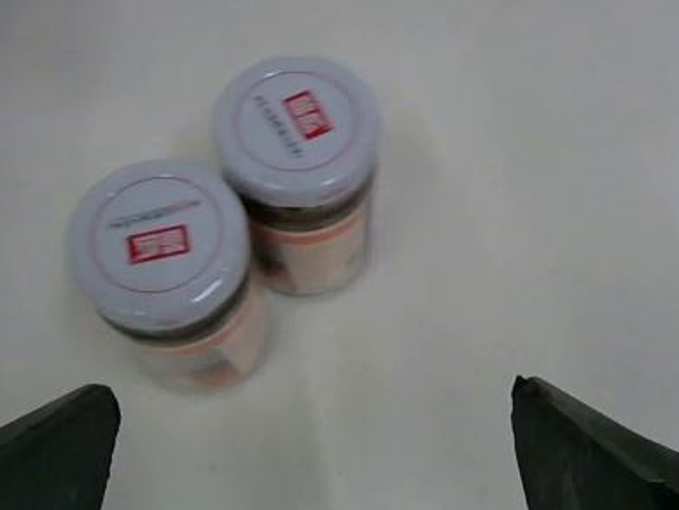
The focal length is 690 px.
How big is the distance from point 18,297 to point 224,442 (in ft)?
0.400

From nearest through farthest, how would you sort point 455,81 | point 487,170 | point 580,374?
point 580,374 < point 487,170 < point 455,81

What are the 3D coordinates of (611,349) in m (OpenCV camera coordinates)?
(0.124, 0.043, 0.314)

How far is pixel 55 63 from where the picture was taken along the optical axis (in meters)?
0.387

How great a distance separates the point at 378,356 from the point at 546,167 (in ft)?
0.445

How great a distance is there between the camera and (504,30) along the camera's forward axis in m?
0.402

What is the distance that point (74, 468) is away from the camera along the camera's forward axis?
0.402ft

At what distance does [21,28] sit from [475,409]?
325 millimetres

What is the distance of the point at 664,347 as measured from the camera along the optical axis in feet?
1.031

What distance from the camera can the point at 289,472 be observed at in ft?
0.940

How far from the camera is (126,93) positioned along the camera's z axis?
0.378m

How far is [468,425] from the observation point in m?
0.297

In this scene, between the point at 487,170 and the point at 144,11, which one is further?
the point at 144,11

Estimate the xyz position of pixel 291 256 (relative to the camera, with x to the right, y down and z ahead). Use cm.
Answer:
(-2.0, 0.1, 28.5)

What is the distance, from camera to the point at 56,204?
1.135 ft

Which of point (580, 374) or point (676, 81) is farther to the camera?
point (676, 81)

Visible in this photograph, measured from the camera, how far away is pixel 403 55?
0.393m

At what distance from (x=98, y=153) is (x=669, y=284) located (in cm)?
29.1

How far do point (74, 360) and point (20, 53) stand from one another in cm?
18.9

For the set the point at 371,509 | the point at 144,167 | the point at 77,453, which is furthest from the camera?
the point at 371,509

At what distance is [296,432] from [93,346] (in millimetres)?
101

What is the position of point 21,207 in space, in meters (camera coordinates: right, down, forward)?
(-0.158, -0.023, 0.345)

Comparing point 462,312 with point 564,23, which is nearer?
point 462,312
